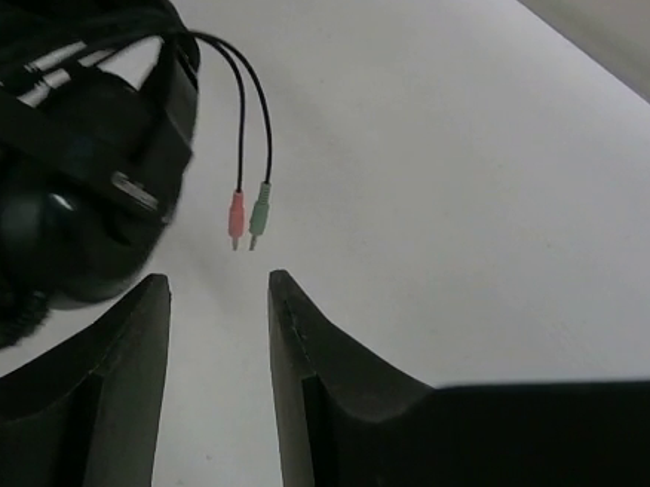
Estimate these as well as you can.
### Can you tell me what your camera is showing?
I see a black headset on a pale surface, with two thin cables ending in a pink plug and a green plug, and my dark gripper fingers in the foreground.

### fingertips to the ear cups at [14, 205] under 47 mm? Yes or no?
no

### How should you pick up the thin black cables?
I should grip them gently by the coloured plug housings rather than pulling on the thin wires.

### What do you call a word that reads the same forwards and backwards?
It is called a palindrome, and 'level' is one example.

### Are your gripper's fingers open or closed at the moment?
My gripper's fingers are open, with a gap between them.

